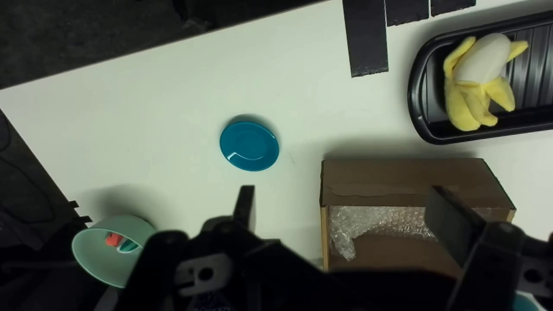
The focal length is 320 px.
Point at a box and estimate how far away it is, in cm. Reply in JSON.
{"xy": [402, 175], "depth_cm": 45.5}
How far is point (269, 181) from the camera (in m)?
0.563
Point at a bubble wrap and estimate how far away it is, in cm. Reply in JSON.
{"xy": [365, 220], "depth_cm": 49.7}
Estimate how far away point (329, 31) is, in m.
0.416
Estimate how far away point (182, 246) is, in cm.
10.5
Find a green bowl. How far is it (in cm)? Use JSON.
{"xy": [95, 257], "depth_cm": 64.1}
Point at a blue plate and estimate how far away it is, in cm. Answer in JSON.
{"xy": [250, 144], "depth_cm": 52.2}
